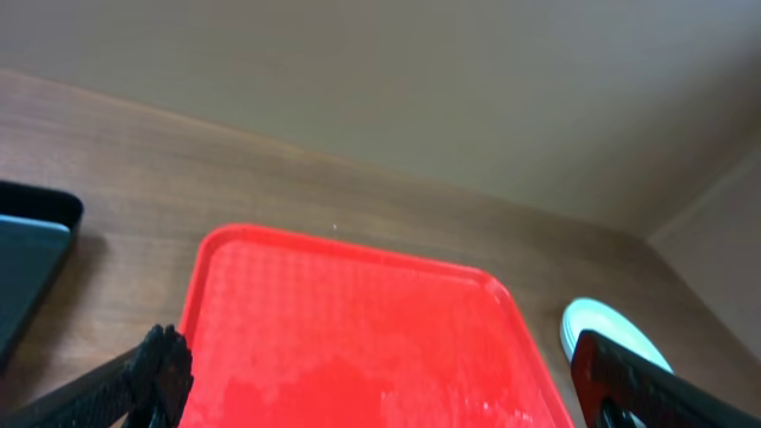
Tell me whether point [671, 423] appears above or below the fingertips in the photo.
Below.
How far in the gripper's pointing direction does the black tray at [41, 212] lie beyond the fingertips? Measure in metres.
0.233 metres.
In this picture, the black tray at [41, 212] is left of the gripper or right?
Left.
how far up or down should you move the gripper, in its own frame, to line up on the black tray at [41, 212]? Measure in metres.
Down: 0.074 metres.
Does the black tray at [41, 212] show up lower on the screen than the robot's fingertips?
No.
